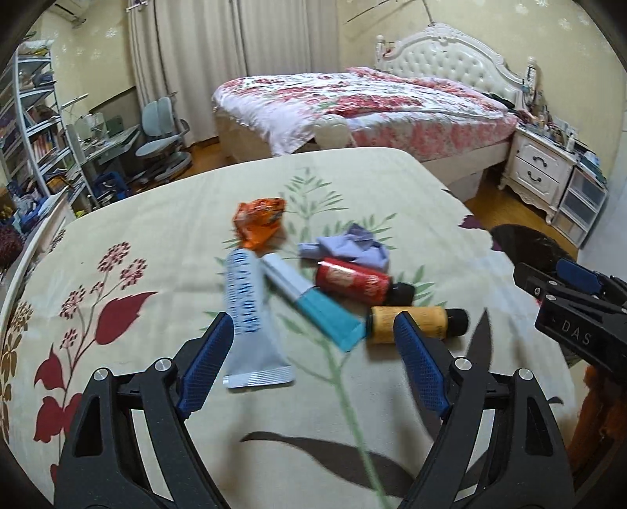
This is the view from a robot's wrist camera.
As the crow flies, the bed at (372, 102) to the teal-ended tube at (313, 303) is seventy-six centimetres.
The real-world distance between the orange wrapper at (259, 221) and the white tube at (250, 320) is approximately nine centimetres.
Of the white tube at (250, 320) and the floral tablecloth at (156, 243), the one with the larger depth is the floral tablecloth.
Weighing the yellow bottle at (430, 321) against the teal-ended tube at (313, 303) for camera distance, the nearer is the yellow bottle.
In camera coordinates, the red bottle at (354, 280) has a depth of sixteen centimetres.
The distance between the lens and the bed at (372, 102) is sixty-seven centimetres.
